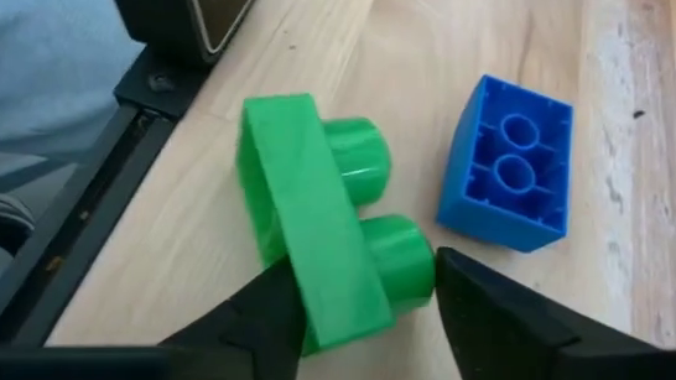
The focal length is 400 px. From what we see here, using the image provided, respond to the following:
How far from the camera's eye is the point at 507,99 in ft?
0.431

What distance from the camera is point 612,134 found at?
161mm

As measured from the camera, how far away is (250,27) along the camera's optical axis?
154 mm

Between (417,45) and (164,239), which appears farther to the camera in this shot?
(417,45)

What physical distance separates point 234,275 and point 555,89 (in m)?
0.146

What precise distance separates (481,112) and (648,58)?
11.5 cm

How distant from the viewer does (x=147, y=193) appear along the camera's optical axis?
12.0cm

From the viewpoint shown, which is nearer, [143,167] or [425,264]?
[425,264]

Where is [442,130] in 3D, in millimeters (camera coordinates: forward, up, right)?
(149, 22, 38)

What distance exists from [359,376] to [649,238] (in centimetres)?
11.6

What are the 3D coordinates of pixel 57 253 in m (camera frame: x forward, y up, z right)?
(0.110, -0.018, -0.078)

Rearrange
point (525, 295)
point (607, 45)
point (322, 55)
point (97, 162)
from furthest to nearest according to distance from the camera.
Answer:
point (607, 45) > point (322, 55) > point (97, 162) > point (525, 295)

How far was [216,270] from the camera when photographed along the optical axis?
115mm

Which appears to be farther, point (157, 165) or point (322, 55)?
point (322, 55)

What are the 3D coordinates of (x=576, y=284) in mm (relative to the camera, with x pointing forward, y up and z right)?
(132, -31, 78)

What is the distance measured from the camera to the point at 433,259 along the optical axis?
3.98 inches

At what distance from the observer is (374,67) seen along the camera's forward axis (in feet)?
0.511

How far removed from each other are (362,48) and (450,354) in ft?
0.375

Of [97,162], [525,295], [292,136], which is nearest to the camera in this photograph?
[525,295]

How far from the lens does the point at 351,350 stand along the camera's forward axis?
0.367ft

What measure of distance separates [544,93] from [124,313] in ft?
0.557

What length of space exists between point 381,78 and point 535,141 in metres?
0.060

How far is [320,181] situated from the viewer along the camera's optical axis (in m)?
0.093
